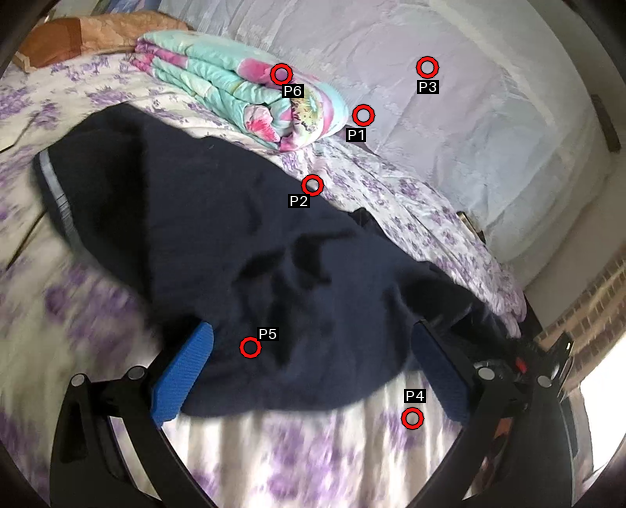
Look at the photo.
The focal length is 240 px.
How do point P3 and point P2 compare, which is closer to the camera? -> Point P2
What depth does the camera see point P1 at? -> ~24.4 in
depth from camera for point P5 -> ~4.7 in
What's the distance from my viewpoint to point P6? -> ~10.9 in
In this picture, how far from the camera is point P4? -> ~6.5 in
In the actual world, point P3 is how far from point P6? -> ~20.6 in
